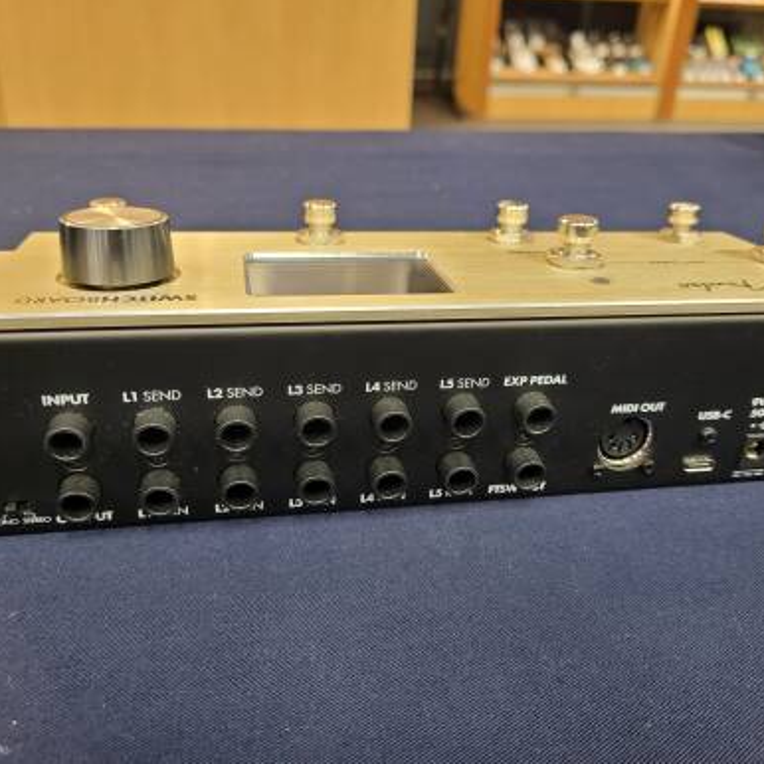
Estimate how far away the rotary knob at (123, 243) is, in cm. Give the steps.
Opposite edges: (59, 243), (172, 243)
Actual span ~ 3.0 cm
Span in pixels = 172 - 59 = 113 px
Focal length ~ 770 px
Distance = focal length * actual span / span in pixels = 770 * 3.0 / 113 = 20.4 cm
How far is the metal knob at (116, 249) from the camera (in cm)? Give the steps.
Opposite edges: (59, 243), (172, 243)
Actual span ~ 3.0 cm
Span in pixels = 172 - 59 = 113 px
Distance = focal length * actual span / span in pixels = 770 * 3.0 / 113 = 20.4 cm
